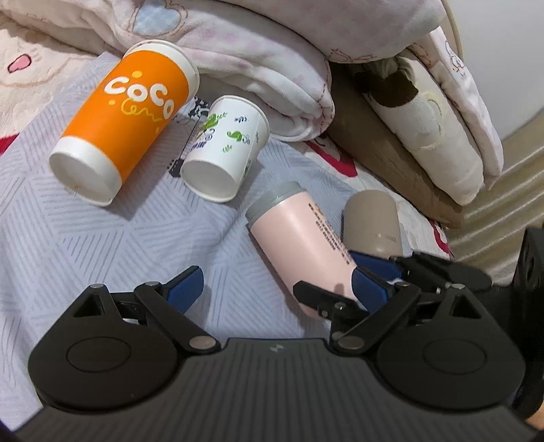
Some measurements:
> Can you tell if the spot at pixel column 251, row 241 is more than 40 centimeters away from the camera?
No.
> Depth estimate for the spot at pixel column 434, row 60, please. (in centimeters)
The spot at pixel column 434, row 60 has a depth from the camera of 34.1 centimeters.
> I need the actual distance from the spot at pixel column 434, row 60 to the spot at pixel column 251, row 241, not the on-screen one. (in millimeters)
As the crow flies, the spot at pixel column 434, row 60 to the spot at pixel column 251, row 241 is 456 millimeters.
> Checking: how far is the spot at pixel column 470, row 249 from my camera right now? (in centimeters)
The distance between the lens and the spot at pixel column 470, row 249 is 90.5 centimeters.
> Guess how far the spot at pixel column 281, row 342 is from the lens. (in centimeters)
The estimated depth of the spot at pixel column 281, row 342 from the camera is 6.2 centimeters.
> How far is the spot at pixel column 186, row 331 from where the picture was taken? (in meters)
In this image, the depth of the spot at pixel column 186, row 331 is roughly 0.065 meters.
